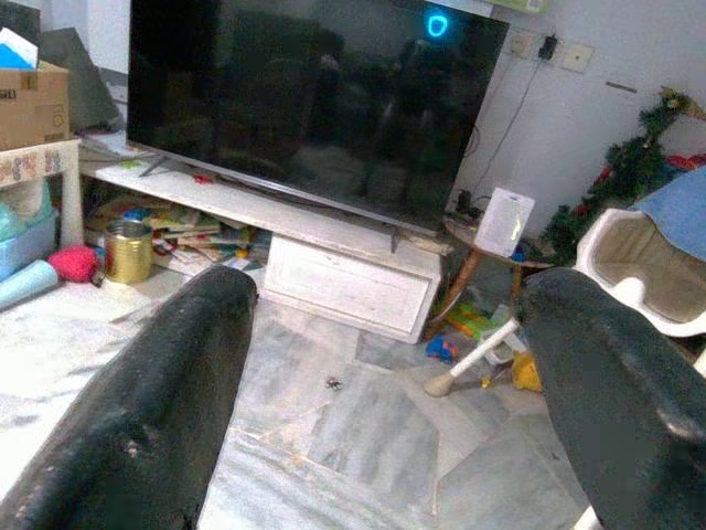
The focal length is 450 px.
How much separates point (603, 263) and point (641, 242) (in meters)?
0.121

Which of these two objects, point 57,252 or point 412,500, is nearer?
point 412,500

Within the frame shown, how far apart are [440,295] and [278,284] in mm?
561

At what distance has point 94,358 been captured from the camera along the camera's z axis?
42.63 inches

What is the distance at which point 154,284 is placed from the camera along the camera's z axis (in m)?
1.402

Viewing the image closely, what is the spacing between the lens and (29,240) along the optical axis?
1233 millimetres

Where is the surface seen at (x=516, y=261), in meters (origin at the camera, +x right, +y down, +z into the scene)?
(0.506, 0.004, 1.388)

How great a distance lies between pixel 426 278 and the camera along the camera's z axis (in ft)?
4.488

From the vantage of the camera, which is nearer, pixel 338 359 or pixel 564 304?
pixel 564 304

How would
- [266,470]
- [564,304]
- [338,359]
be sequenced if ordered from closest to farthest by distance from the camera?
[564,304] < [266,470] < [338,359]

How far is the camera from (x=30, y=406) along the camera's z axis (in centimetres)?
93.1

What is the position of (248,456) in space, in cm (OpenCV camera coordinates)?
(-22.2, 41.8, 95.1)

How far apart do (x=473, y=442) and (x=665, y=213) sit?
752 millimetres

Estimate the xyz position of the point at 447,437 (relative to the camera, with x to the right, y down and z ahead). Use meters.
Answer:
(0.236, 0.447, 1.124)

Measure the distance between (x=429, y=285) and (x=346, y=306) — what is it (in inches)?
10.78

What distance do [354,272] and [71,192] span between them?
2.935ft

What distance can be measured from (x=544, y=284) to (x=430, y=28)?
130.9 cm

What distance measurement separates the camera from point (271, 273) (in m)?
1.456

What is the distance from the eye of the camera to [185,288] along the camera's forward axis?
9.3 centimetres

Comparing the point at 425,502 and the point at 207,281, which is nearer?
the point at 207,281

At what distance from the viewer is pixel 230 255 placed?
62.07 inches

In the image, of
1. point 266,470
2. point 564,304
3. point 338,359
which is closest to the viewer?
point 564,304

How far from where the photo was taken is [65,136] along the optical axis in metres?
1.288
